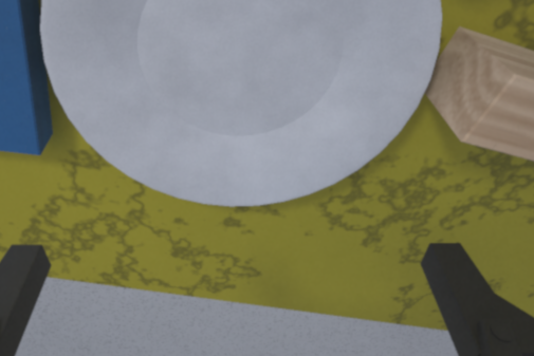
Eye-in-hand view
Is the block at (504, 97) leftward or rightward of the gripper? Right.
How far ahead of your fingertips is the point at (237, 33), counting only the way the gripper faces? 13.2 cm.
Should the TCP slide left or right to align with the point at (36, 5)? Left.
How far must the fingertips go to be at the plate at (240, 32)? 13.2 cm.
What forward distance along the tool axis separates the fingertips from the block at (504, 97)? 8.3 cm.
